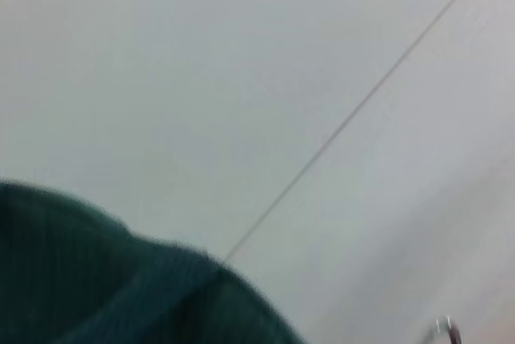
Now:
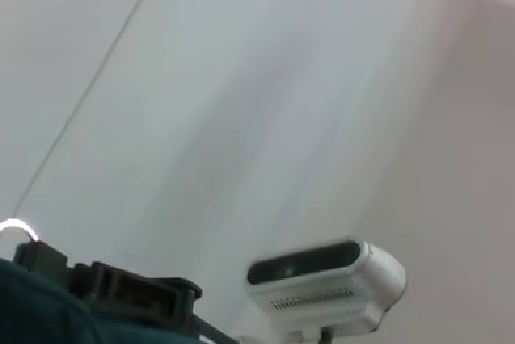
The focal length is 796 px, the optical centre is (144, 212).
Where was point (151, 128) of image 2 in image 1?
[351, 218]
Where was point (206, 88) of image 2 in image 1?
[414, 187]
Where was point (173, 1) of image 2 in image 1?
[402, 98]
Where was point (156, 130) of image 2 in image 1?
[355, 221]
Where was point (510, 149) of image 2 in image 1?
out of view
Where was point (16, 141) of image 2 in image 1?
[223, 212]
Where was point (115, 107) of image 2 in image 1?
[322, 192]
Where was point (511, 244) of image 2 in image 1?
out of view
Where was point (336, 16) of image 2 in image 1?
out of view
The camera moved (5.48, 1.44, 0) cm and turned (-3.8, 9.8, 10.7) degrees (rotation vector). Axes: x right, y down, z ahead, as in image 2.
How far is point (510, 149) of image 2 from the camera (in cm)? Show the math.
Match in image 1: out of view, so can't triangulate
Depth by eye: about 166.4 cm
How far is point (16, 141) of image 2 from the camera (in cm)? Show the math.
Match in image 1: (223, 212)
Lens distortion: small
Corrected for the turn = (223, 212) rotated by (3.8, -9.8, -10.7) degrees = (81, 157)
Disparity in x = 81 - 16 = 65 px
Pixels from centre = 81 - 144 = -63 px
Depth = (focal length * move right - pixels from centre * move ahead) / disparity = (796 * 5.48 - (-63) * 0) / 65 = (4362.08 - 0) / 65 = 4362.08 / 65 = 67.1 cm
